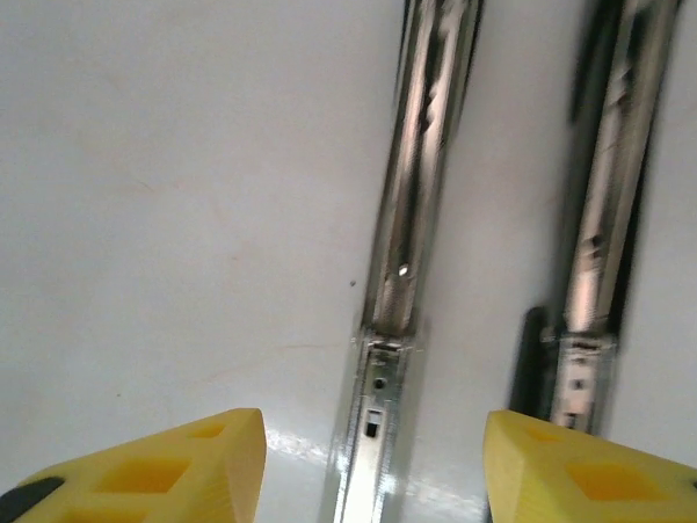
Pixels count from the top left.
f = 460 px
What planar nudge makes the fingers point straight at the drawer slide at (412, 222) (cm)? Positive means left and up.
(-1.3, +1.3)
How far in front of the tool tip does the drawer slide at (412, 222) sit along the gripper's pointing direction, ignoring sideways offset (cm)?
8.6
